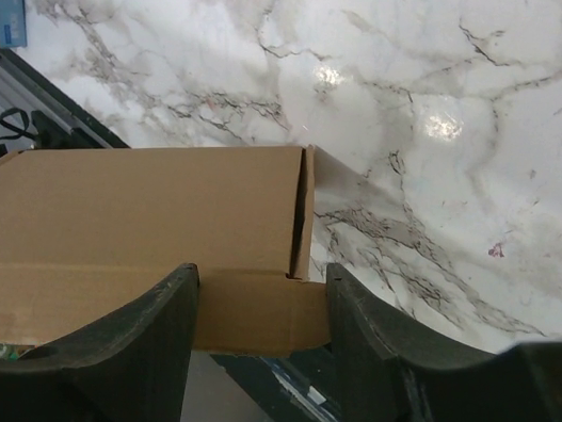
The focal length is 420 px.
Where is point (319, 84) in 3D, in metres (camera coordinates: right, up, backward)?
(0.023, 0.075, -0.249)

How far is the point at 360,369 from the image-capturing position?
81 mm

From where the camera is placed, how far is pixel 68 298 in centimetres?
15.8

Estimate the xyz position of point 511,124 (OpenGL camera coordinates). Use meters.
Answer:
(0.104, 0.039, -0.189)

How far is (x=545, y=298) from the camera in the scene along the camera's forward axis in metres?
0.202

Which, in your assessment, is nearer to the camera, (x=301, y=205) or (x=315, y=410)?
(x=301, y=205)

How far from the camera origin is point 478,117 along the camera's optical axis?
0.648 feet

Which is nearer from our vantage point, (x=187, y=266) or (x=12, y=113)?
(x=187, y=266)

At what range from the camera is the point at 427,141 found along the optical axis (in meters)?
0.217

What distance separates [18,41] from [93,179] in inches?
15.02

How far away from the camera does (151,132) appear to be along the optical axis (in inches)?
15.02

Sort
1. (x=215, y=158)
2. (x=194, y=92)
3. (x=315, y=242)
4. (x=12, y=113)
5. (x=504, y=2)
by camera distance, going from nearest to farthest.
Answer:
(x=504, y=2) → (x=215, y=158) → (x=315, y=242) → (x=194, y=92) → (x=12, y=113)

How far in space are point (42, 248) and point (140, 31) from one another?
241mm

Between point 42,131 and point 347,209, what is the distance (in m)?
0.443

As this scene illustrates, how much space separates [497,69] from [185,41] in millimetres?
222

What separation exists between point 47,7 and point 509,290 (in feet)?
1.637

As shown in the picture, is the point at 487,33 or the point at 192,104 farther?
the point at 192,104

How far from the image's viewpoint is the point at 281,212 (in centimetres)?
19.0

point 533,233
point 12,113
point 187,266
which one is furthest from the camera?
point 12,113

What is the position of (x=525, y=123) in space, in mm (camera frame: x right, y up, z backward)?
(109, 39, -186)

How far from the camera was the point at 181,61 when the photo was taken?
1.063 feet

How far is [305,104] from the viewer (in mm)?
261
